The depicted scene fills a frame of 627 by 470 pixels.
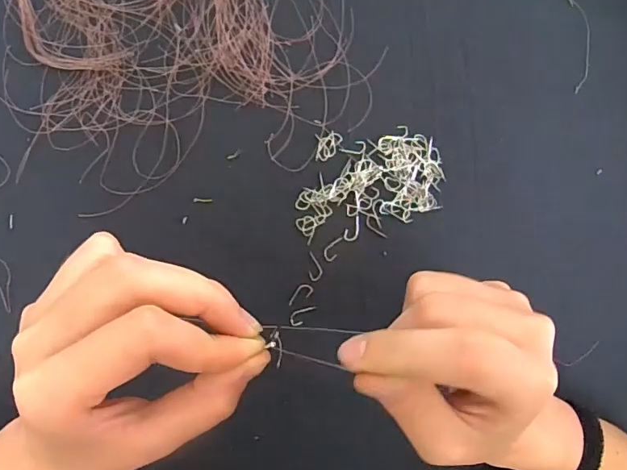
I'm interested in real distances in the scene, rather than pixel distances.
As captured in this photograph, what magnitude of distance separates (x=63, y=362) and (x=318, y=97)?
0.203 m

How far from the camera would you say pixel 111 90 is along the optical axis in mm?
253

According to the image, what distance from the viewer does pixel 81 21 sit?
10.02 inches

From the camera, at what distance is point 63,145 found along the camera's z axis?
0.249 m

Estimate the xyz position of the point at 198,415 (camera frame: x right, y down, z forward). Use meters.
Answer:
(-0.037, 0.062, 0.156)

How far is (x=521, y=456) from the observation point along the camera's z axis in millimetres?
209

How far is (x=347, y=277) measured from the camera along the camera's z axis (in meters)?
0.275

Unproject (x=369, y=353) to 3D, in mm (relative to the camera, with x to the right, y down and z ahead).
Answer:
(18, 36, 148)

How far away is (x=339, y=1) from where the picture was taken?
27.9cm

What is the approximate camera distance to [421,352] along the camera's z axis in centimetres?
13.9

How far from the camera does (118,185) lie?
255 millimetres

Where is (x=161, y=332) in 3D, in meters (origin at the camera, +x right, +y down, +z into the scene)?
(-0.043, 0.029, 0.136)

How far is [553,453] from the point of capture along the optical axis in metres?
0.214
